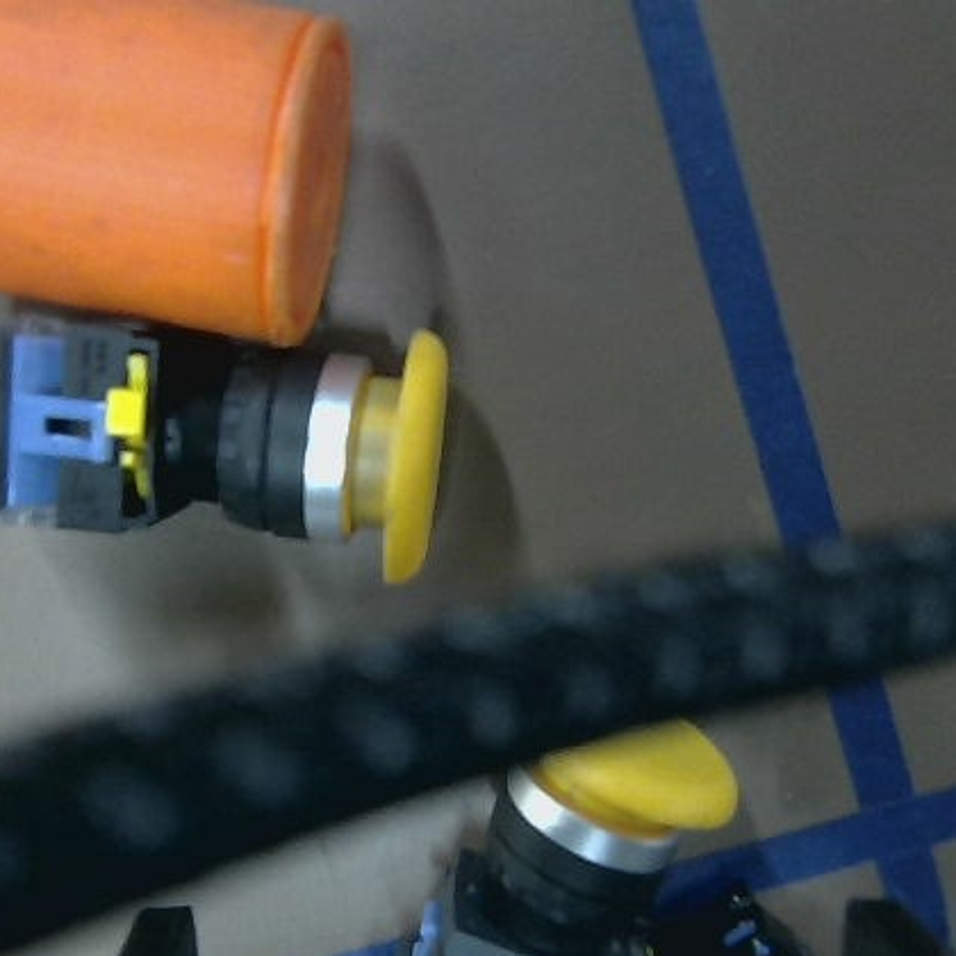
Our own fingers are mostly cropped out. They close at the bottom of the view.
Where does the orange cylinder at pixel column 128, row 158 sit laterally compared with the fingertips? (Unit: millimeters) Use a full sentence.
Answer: Measured sideways from the fingers, the position of the orange cylinder at pixel column 128, row 158 is 51 mm to the left.
